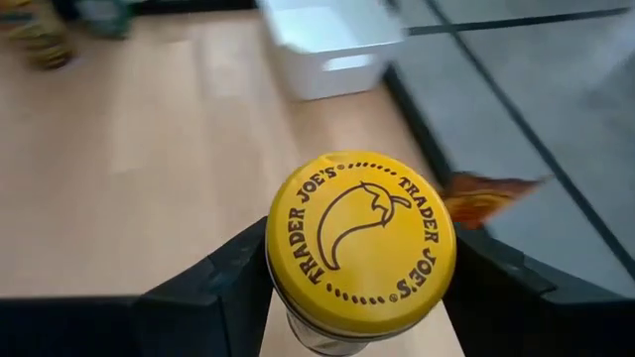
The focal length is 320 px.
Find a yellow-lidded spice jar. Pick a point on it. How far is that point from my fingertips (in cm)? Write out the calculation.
Where the fingertips would meet: pixel (347, 231), depth ≈ 10.9 cm
Yellow-lidded spice jar: pixel (361, 243), depth ≈ 7.6 cm
Ahead = object depth - fingertip depth = 7.6 - 10.9 = -3.3 cm
Right of the fingertips ≈ 0.0 cm
Down from the fingertips ≈ -0.3 cm
Straight-line distance = sqrt(ahead^2 + right^2 + down^2) = sqrt((-3.3)^2 + 0.0^2 + (-0.3)^2) = 3.3 cm
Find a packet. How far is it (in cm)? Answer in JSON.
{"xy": [487, 198], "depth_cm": 26.1}
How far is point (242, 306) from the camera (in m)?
0.07
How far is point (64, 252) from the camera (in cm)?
28.1
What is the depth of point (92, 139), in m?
0.34
